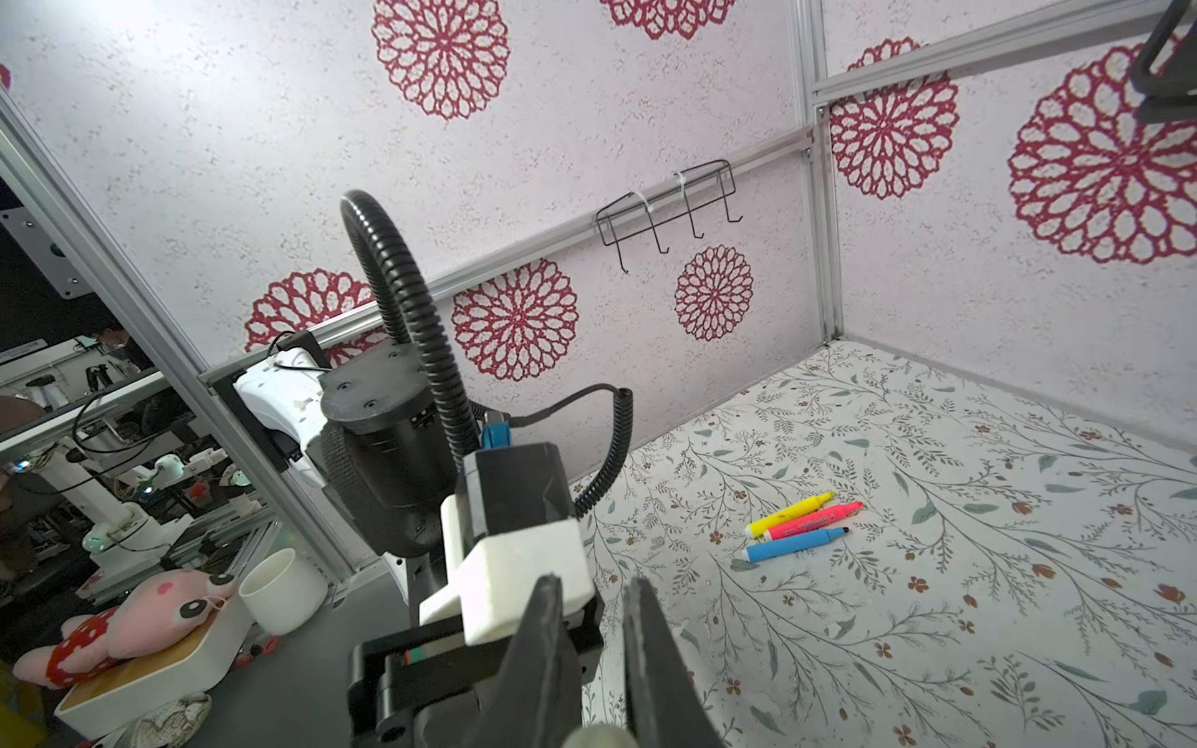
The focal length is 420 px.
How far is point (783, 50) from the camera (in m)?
0.693
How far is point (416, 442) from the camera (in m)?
0.189
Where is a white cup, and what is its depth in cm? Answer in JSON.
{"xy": [282, 591], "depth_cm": 62.2}
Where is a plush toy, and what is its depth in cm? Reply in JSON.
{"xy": [129, 622], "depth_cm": 54.5}
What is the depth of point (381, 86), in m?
0.542
